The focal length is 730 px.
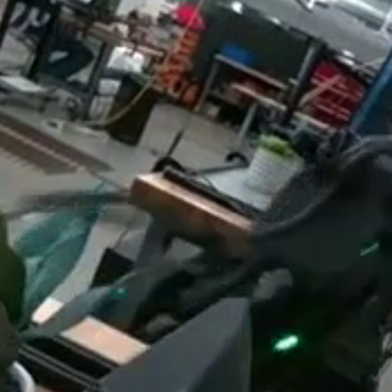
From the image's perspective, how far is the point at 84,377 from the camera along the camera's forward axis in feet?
2.41

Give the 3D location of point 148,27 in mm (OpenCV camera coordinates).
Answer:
(-313, -1218, 5436)

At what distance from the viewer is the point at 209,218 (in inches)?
69.91

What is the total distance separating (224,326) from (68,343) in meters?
0.72

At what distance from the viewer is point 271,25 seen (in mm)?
5152

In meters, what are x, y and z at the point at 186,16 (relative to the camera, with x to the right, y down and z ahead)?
(-0.040, -1.289, 5.344)

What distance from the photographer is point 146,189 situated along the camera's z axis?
182.0 centimetres

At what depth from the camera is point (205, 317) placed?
99mm

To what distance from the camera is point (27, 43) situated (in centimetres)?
567.3

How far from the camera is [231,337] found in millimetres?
91

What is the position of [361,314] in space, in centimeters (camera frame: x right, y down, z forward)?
(14.7, 10.5, 62.8)

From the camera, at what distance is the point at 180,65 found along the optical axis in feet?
17.58

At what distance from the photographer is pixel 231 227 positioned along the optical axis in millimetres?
1750
